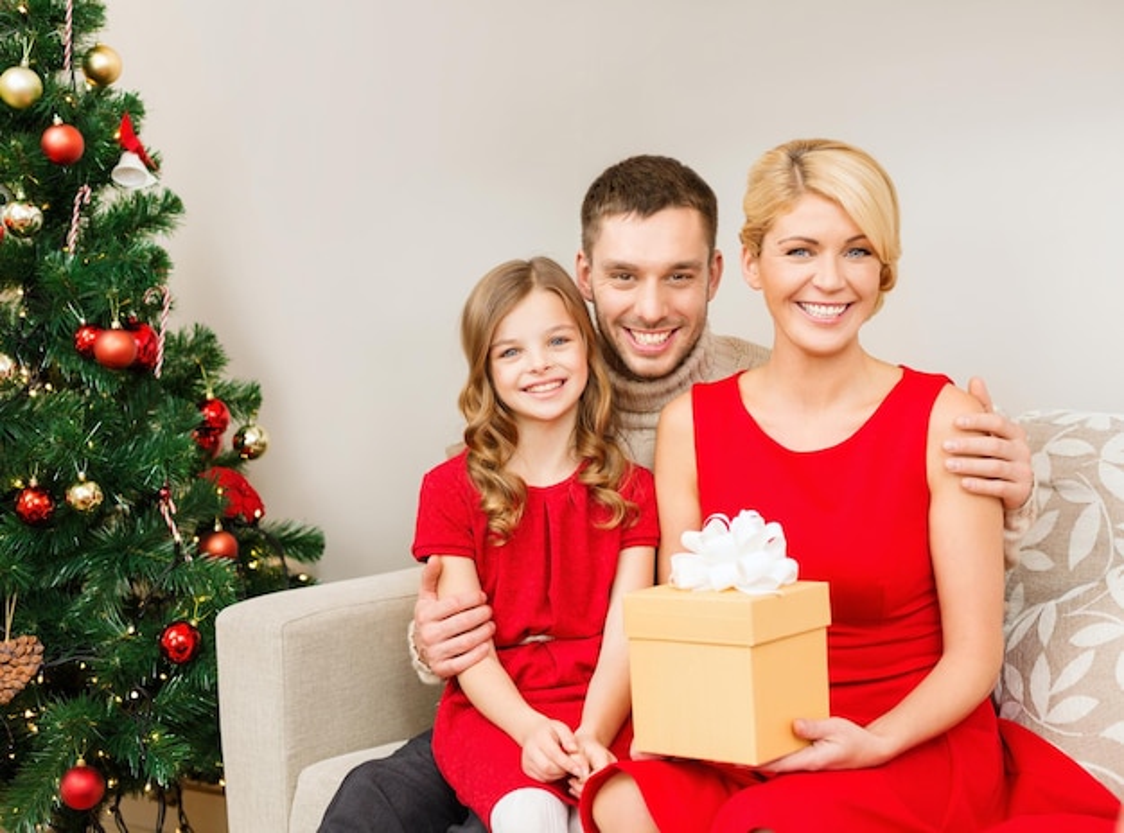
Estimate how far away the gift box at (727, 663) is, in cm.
154.5
